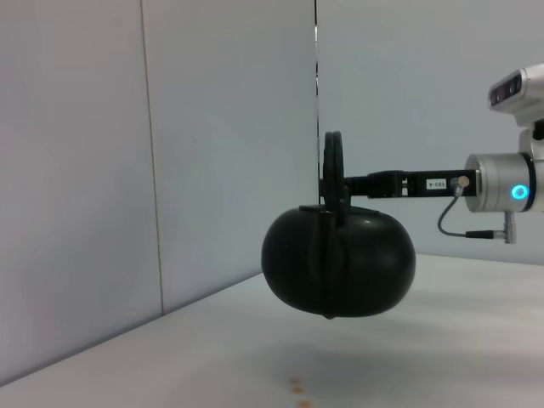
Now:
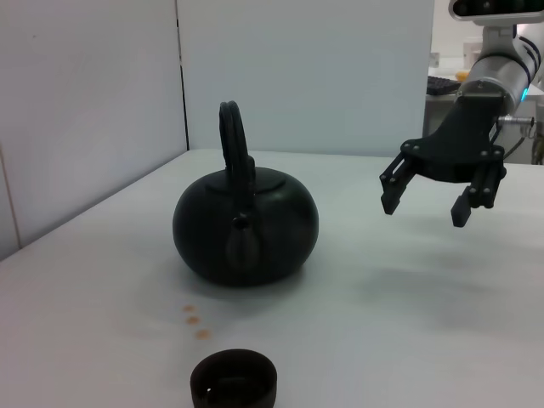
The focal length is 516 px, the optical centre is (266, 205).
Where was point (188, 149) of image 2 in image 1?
hidden
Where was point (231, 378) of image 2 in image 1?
out of view
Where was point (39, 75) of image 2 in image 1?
[195, 171]
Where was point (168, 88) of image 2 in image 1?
[304, 189]
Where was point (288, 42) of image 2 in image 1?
[419, 149]
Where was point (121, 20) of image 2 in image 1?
[266, 130]
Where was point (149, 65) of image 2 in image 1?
[288, 168]
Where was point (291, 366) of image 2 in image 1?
out of view
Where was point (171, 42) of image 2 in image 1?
[309, 149]
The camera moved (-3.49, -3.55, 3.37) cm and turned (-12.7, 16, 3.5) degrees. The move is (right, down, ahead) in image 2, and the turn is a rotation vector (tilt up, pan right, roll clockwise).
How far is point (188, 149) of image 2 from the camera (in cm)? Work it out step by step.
Match in image 1: hidden, so can't triangulate
Depth ≈ 93.5 cm
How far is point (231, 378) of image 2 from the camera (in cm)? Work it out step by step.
Match in image 1: out of view, so can't triangulate
Depth ≈ 33.3 cm
